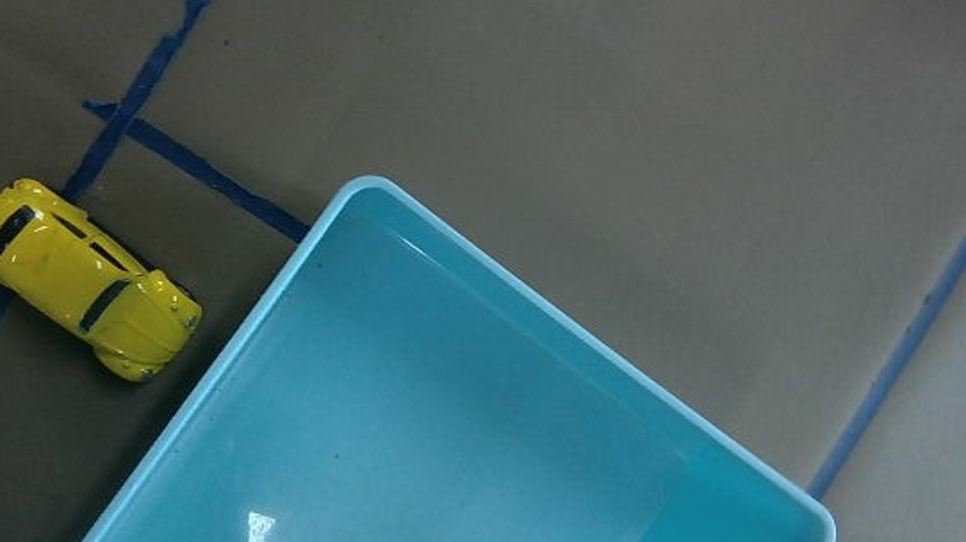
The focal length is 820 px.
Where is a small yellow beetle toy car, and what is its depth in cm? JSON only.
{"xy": [36, 245], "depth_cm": 35.1}
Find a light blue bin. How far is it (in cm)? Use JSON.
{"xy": [417, 487], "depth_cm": 41.1}
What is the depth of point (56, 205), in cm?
37.0
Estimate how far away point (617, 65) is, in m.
0.417
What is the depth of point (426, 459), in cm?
41.1
